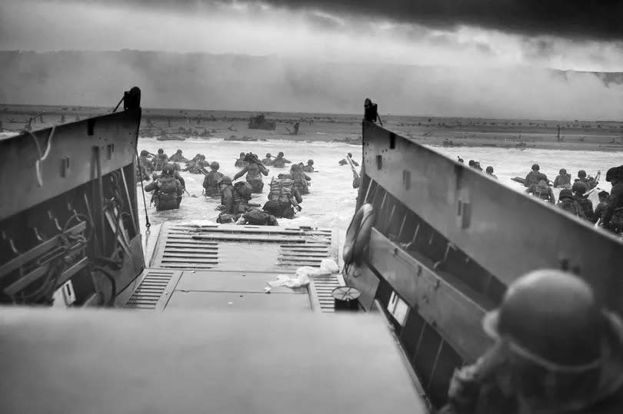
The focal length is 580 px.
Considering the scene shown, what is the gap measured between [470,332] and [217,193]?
11.1 meters

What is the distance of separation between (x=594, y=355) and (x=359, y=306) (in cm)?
352

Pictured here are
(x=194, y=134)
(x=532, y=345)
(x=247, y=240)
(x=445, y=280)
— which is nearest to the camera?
(x=532, y=345)

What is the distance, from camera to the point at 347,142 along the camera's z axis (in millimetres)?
36344

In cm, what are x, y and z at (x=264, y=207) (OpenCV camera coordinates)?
(-85, 0, 1060)

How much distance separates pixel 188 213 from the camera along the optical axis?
38.5 ft

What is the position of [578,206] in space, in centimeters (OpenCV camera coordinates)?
(423, -1, 923)

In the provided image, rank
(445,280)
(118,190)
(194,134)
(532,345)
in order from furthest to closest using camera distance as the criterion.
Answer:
1. (194,134)
2. (118,190)
3. (445,280)
4. (532,345)

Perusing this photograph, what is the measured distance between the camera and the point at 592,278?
1.88 m

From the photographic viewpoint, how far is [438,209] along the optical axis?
348cm

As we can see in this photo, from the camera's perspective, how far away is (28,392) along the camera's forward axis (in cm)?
122

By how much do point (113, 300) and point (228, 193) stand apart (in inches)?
235

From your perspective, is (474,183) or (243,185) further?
(243,185)

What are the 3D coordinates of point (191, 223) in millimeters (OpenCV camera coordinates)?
(-1506, 203, 7320)

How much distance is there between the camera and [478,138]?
45688 millimetres

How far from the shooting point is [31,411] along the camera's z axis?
1160 mm

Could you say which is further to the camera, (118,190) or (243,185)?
(243,185)

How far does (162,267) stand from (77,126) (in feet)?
7.43

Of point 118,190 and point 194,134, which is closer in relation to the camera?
point 118,190

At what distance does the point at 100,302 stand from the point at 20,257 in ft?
4.05

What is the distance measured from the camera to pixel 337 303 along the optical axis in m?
4.34

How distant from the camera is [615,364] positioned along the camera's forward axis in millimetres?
1517

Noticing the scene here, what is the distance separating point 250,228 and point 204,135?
30.5m
